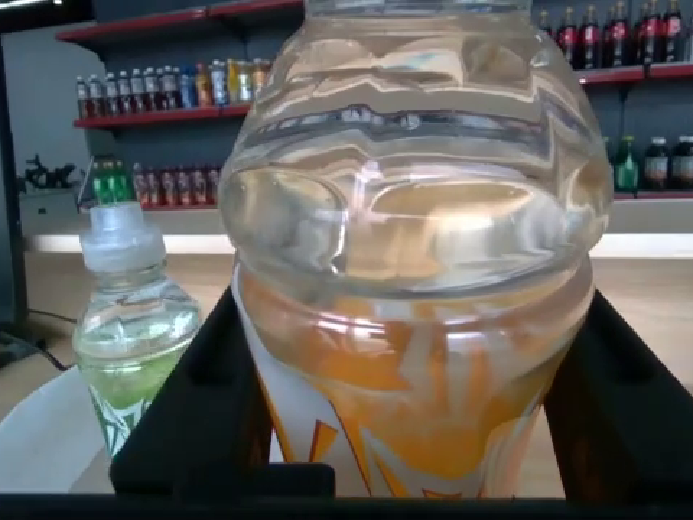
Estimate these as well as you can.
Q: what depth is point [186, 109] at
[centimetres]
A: 192.8
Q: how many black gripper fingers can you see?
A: there are two black gripper fingers.
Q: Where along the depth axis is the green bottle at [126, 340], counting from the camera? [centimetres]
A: 24.8
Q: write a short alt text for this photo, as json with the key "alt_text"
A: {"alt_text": "close-up of a clear bottle with an orange and white label between black gripper fingers, with shelves of drinks behind"}
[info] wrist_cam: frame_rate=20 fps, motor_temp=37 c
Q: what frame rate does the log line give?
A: the log gives a frame rate of 20 fps.
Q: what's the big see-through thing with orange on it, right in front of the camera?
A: a plastic drink bottle
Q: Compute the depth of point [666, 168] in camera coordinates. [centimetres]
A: 155.1
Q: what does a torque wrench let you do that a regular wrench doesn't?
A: it lets you tighten a bolt to a specific torque.
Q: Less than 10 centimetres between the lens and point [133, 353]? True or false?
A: false
